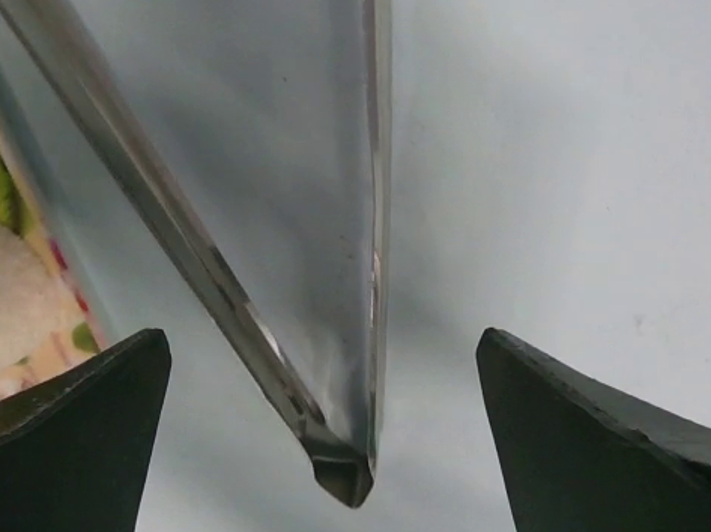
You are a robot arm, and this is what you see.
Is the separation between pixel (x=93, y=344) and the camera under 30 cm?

Yes.

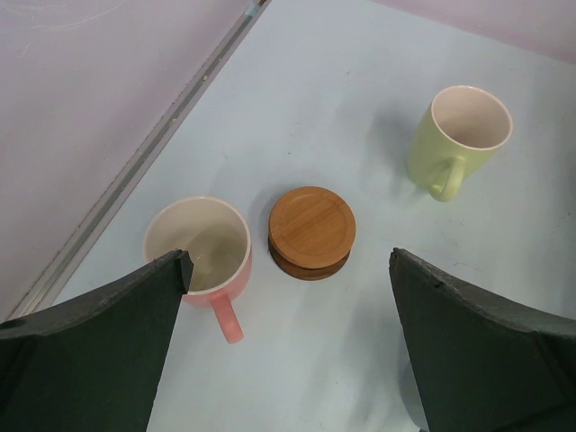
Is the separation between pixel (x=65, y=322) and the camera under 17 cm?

Yes.

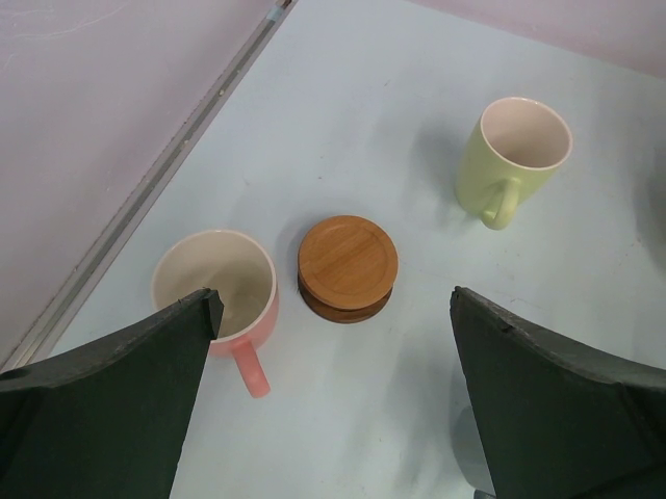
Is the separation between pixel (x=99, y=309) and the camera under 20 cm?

No.

